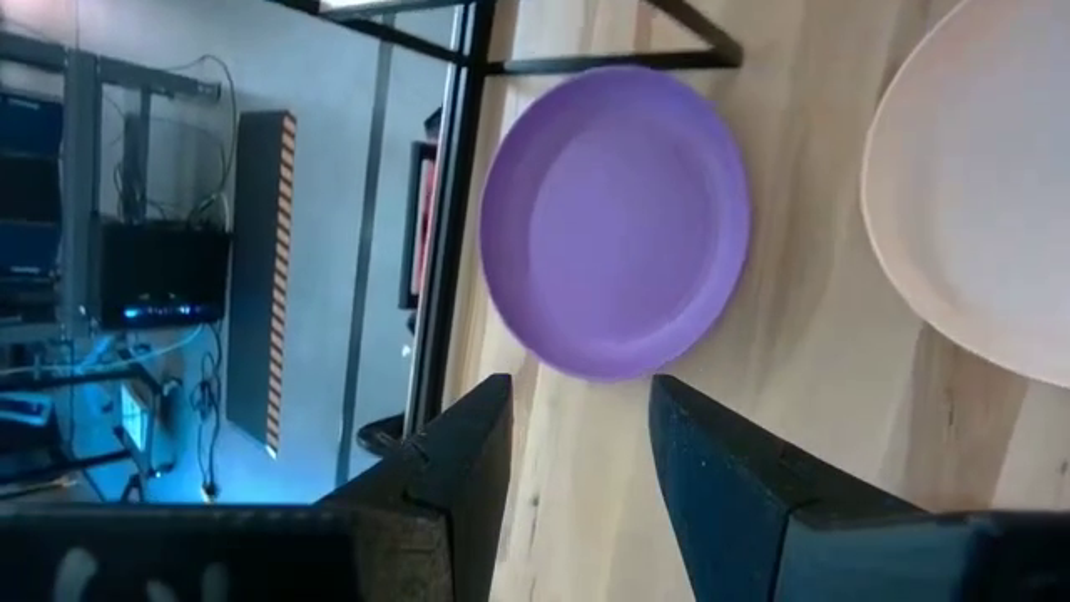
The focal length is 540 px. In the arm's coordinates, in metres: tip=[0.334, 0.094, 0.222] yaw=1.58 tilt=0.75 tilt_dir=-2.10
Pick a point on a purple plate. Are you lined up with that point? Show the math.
Purple plate: at (617, 218)
Where the gripper would land if lowered vertically: (830, 343)
Gap right in the image: about -0.125 m
Gap up in the image: about 0.080 m
Image right, in the arm's axes = (cos(yaw), sin(yaw)) = (cos(1.58), sin(1.58)) = (-0.009, 1.000)
Image up, in the arm's axes = (-sin(yaw), cos(yaw)) = (-1.000, -0.009)
Move = gap right * image right + gap up * image up = -0.125 * (-0.009, 1.000) + 0.080 * (-1.000, -0.009) = (-0.079, -0.126) m
New position = tip + move = (0.334, 0.094) + (-0.079, -0.126) = (0.255, -0.032) m
Length of the move = sqrt((-0.079)^2 + (-0.126)^2) = 0.149 m
Lined up (within 0.02 m)? 0.149 >= 0.02, so no
